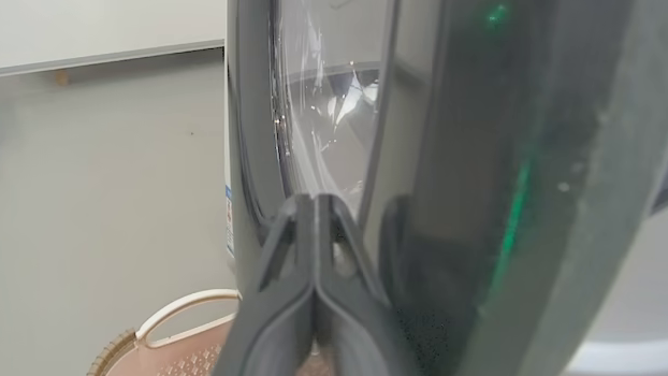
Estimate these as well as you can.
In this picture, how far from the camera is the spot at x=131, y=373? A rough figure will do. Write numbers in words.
sixteen inches

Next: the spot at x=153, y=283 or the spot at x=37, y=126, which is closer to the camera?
the spot at x=153, y=283

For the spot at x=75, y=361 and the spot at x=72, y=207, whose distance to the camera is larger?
the spot at x=72, y=207

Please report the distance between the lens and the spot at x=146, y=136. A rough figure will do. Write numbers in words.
forty inches

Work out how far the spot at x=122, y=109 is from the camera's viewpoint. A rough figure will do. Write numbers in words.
forty-three inches

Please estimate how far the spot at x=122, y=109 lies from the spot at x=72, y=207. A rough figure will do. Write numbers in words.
fourteen inches

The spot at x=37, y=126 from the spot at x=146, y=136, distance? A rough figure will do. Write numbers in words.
nine inches

